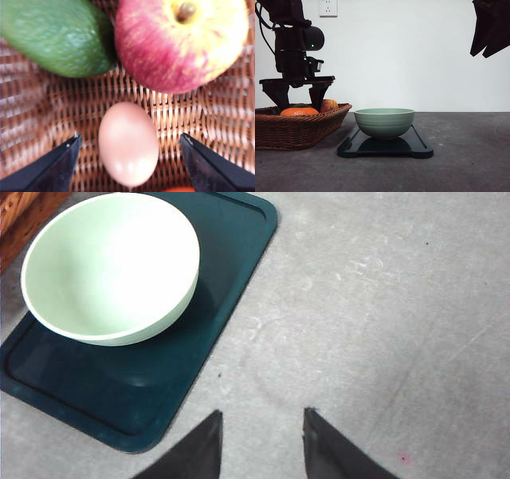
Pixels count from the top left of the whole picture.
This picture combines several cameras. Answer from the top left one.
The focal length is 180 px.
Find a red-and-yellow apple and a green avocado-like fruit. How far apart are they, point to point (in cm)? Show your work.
Red-and-yellow apple: pixel (181, 42), depth ≈ 7.9 cm
Green avocado-like fruit: pixel (56, 38), depth ≈ 9.5 cm
Difference across the image ≈ 6.2 cm
Depth difference = 9.5 − 7.9 = 1.6 cm
Distance = √(difference across the image² + depth difference²) = √(6.2² + 1.6²) = 6.4 cm
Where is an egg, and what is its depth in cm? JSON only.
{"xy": [128, 143], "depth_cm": 11.7}
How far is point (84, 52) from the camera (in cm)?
10.4
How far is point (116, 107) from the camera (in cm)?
12.7
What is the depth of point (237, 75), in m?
0.124
